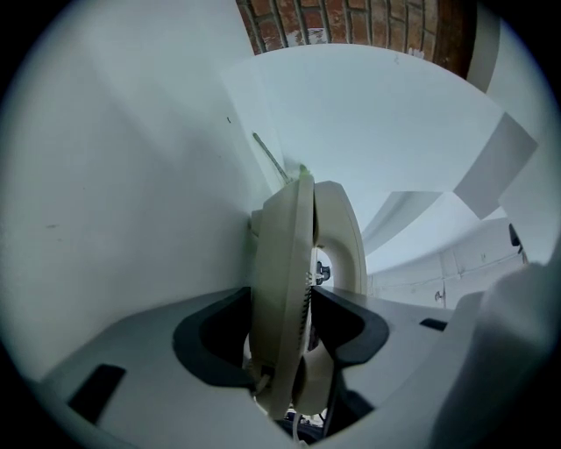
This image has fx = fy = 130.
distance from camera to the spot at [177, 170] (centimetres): 5
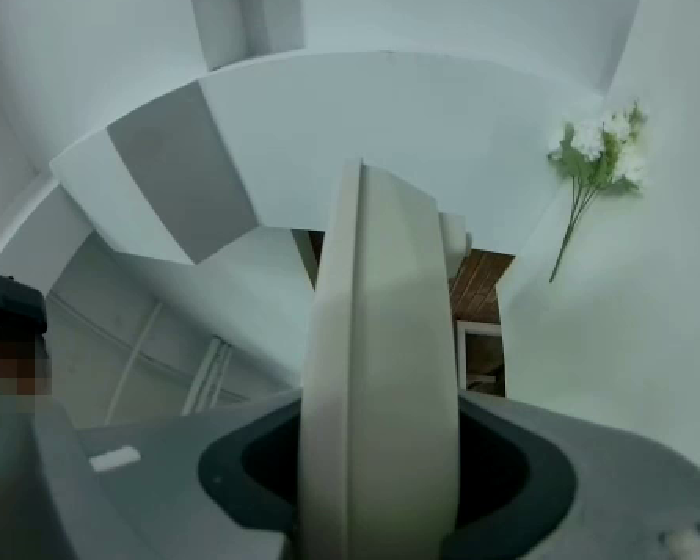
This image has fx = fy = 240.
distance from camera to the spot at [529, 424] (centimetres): 5
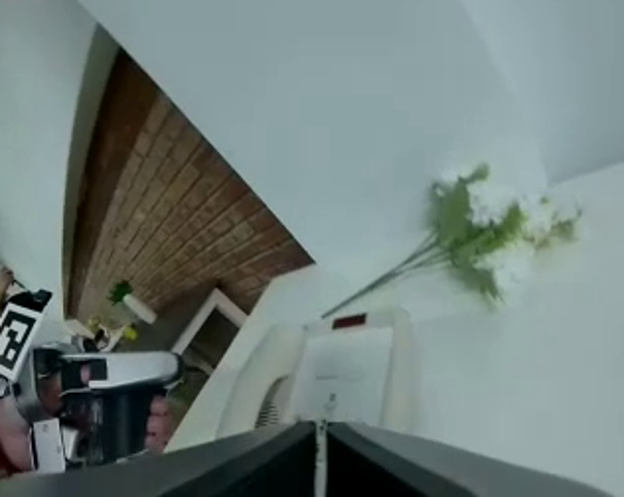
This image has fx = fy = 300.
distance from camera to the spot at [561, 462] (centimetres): 11
